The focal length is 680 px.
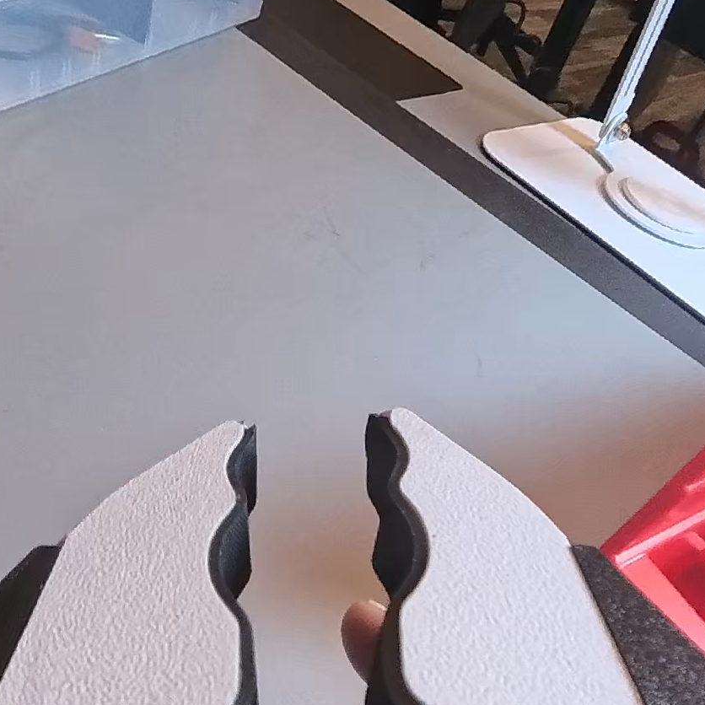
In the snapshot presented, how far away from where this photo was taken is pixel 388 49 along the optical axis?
581 millimetres

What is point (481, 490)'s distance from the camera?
104mm

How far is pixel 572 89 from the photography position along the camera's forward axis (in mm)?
3124

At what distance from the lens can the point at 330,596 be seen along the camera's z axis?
202 millimetres

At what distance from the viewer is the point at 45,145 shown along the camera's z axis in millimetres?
342

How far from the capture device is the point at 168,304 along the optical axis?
28.2 cm

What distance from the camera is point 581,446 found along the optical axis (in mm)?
293
